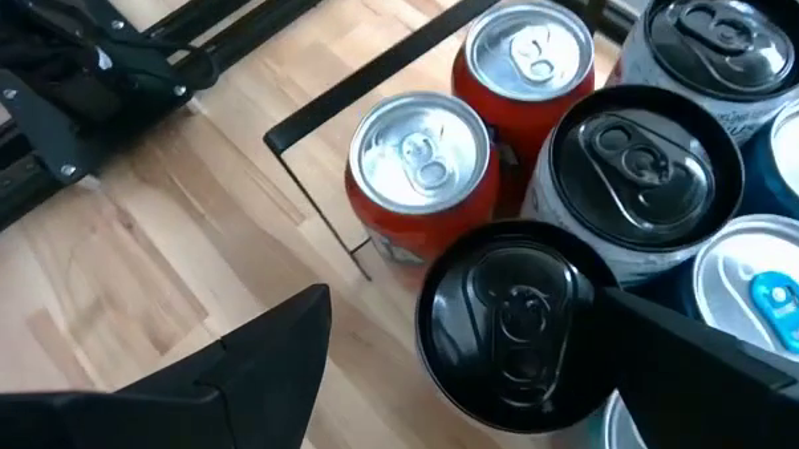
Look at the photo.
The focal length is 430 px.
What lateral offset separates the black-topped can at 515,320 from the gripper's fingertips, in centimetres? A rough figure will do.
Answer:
Approximately 1 cm to the right.
